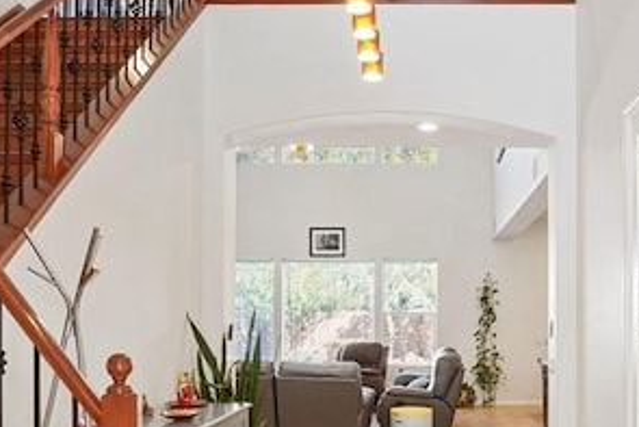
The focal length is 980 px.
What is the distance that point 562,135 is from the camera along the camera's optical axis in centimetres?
658

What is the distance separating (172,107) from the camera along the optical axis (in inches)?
250

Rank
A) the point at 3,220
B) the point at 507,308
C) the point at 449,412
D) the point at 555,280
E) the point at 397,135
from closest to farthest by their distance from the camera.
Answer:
the point at 3,220 → the point at 555,280 → the point at 397,135 → the point at 449,412 → the point at 507,308

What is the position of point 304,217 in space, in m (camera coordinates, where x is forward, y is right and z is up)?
(13.89, -0.20, -0.06)

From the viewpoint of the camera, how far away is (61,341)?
437 cm

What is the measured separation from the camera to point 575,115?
21.5 feet

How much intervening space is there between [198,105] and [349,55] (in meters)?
1.14

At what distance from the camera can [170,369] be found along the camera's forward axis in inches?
252

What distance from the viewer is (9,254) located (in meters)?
3.82

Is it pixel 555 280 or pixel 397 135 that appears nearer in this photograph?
pixel 555 280

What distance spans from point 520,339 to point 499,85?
23.0 ft

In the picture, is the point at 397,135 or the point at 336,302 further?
the point at 336,302

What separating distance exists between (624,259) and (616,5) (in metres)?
1.35

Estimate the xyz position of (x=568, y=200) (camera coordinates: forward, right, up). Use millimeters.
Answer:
(6368, 1653, 86)

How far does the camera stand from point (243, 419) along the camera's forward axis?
552cm

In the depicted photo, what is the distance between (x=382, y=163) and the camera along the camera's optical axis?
13.8 meters

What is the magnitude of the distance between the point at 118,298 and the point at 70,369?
257 centimetres

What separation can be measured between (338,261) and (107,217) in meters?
8.77

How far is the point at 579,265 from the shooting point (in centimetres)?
625

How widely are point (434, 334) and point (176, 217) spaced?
752 cm

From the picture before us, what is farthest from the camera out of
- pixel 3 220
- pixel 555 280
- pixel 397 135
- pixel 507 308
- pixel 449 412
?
pixel 507 308

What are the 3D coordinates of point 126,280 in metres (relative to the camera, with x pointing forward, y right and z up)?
(5.53, -1.05, -0.37)

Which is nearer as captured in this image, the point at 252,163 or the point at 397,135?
the point at 397,135
